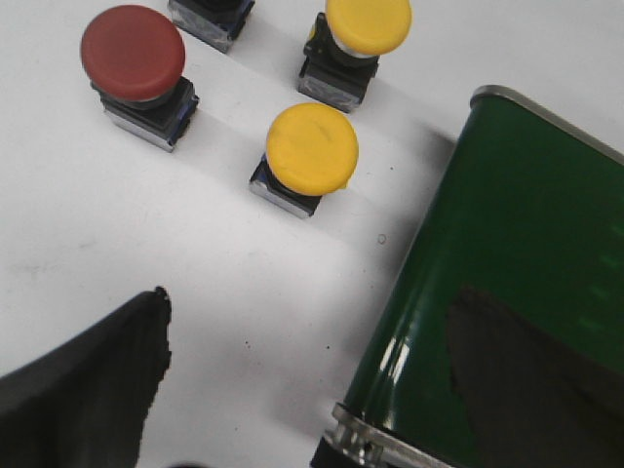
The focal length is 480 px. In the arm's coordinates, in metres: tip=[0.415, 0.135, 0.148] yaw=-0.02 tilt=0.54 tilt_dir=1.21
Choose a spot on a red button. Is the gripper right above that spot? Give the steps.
Red button: at (133, 56)
Spot straight below the gripper: (251, 313)
Offset right in the picture ≈ -0.057 m
Offset up in the picture ≈ 0.101 m
Picture right, in the arm's axes = (cos(yaw), sin(yaw)) = (cos(-0.02), sin(-0.02)) = (1.000, -0.020)
Picture up, in the arm's axes = (-sin(yaw), cos(yaw)) = (0.020, 1.000)
Move = offset right × picture right + offset up × picture up = -0.057 × (1.000, -0.020) + 0.101 × (0.020, 1.000) = (-0.055, 0.102) m
Target = tip + move = (0.415, 0.135) + (-0.055, 0.102) = (0.360, 0.237) m
Distance to move = √((-0.055)² + 0.102²) = 0.116 m
Lined up (within 0.02 m)? 0.116 ≥ 0.02, so no
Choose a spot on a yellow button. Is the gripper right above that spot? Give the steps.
Yellow button: at (310, 138)
Spot straight below the gripper: (251, 313)
Offset right in the picture ≈ 0.013 m
Offset up in the picture ≈ 0.074 m
Picture right, in the arm's axes = (cos(yaw), sin(yaw)) = (cos(-0.02), sin(-0.02)) = (1.000, -0.020)
Picture up, in the arm's axes = (-sin(yaw), cos(yaw)) = (0.020, 1.000)
Move = offset right × picture right + offset up × picture up = 0.013 × (1.000, -0.020) + 0.074 × (0.020, 1.000) = (0.014, 0.074) m
Target = tip + move = (0.415, 0.135) + (0.014, 0.074) = (0.429, 0.209) m
Distance to move = √(0.014² + 0.074²) = 0.075 m
Lined up (within 0.02 m)? 0.075 ≥ 0.02, so no
